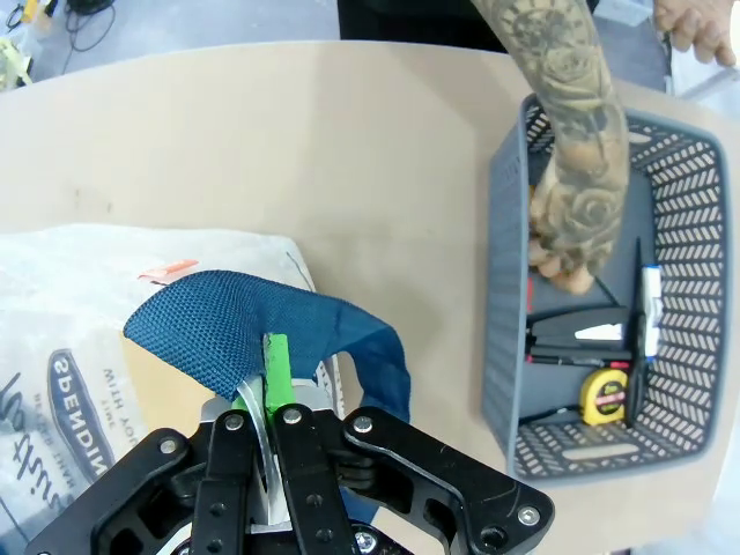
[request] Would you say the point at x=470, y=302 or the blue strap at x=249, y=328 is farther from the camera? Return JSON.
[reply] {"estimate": "point at x=470, y=302"}
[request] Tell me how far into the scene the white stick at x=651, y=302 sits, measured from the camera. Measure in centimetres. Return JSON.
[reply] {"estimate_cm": 30.3}
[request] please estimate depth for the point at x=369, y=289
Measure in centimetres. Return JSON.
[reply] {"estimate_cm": 33.4}
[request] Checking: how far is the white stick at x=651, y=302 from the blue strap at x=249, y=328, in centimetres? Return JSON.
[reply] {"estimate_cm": 32.7}
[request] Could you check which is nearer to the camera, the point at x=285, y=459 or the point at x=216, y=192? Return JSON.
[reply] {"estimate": "point at x=285, y=459"}
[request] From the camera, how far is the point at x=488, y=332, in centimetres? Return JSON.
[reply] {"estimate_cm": 32.4}
